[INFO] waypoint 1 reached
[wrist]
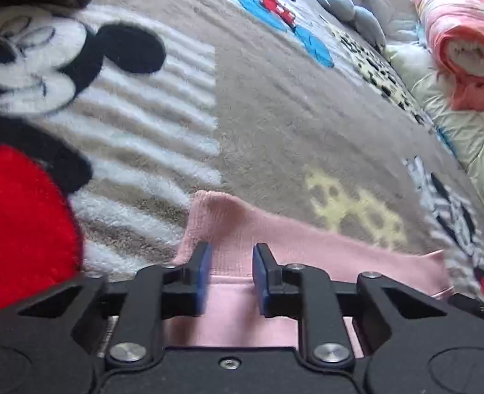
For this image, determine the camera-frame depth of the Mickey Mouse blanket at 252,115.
The Mickey Mouse blanket at 252,115 sits 26.3 cm from the camera.
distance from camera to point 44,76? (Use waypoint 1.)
Point 44,76 is at a depth of 16.2 cm.
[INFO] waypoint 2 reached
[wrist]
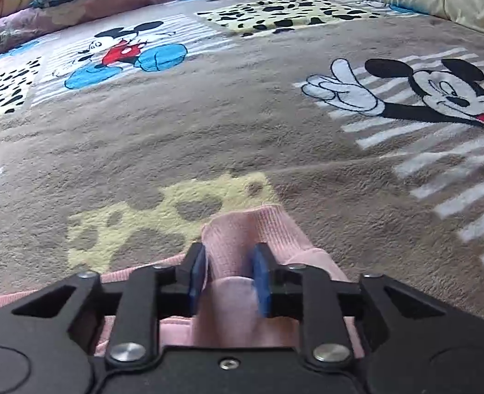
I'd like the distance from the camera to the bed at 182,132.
The scene depth at the bed at 182,132 is 28.9 cm.
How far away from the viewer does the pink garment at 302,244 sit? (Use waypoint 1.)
From where the picture was taken, the pink garment at 302,244 is about 20.5 cm away.
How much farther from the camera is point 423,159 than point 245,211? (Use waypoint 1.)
Point 423,159 is more remote from the camera than point 245,211 by 32.0 cm.
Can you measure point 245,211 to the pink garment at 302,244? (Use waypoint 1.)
The pink garment at 302,244 lies at a distance from point 245,211 of about 4.4 cm.
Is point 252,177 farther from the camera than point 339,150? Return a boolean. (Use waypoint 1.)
false
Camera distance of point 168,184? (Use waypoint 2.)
The camera sees point 168,184 at a depth of 24.1 cm.
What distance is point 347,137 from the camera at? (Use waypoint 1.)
The estimated depth of point 347,137 from the camera is 35.5 cm.
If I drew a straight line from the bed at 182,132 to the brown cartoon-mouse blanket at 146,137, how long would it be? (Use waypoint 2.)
Between the bed at 182,132 and the brown cartoon-mouse blanket at 146,137, the distance is 3.3 cm.
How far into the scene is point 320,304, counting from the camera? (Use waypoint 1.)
The scene depth at point 320,304 is 8.1 cm.
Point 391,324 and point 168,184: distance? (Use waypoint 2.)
The real-world distance between point 391,324 and point 168,184 is approximately 19.7 cm.
